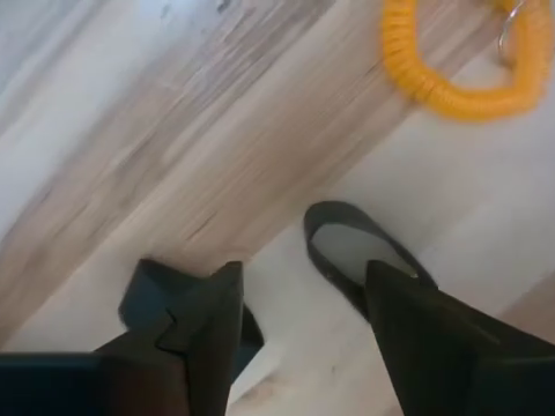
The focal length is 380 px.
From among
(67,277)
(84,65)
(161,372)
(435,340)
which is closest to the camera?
(161,372)

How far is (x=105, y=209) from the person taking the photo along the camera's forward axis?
5.29 inches

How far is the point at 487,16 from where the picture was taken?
4.61 inches

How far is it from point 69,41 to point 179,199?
0.06 m

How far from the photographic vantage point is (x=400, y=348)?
0.08 metres

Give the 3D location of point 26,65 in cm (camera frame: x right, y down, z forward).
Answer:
(-8.1, -4.6, 11.9)

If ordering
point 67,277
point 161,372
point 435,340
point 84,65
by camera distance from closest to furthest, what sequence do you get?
1. point 161,372
2. point 435,340
3. point 84,65
4. point 67,277

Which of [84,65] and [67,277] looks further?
[67,277]

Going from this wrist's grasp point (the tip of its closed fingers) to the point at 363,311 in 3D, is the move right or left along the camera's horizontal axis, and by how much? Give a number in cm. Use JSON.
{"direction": "right", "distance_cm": 2.3}

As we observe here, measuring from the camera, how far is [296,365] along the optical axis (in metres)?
0.16

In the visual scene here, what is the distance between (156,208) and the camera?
0.14 metres

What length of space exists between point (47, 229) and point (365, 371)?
0.14 meters

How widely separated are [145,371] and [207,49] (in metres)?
0.10

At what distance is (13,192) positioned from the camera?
0.431ft

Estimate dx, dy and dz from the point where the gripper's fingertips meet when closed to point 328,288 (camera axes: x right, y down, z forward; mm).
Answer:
(11, 11, 37)

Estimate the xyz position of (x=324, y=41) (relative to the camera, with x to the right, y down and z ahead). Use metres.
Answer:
(0.015, -0.053, 0.119)

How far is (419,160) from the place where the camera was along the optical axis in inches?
5.20

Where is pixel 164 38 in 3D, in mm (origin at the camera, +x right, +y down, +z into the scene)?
(-36, -53, 118)

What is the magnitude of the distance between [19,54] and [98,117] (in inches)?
1.18

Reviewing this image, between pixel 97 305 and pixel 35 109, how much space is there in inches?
2.98

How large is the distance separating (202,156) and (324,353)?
9.4 centimetres

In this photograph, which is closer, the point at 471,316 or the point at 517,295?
the point at 471,316

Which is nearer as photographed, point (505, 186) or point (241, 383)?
point (505, 186)

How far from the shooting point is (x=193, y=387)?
6.0 centimetres

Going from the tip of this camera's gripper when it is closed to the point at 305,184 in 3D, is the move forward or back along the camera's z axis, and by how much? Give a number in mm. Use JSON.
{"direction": "forward", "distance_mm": 24}

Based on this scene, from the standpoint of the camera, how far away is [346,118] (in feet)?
0.42

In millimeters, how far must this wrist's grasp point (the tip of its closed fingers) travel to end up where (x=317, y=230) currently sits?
24
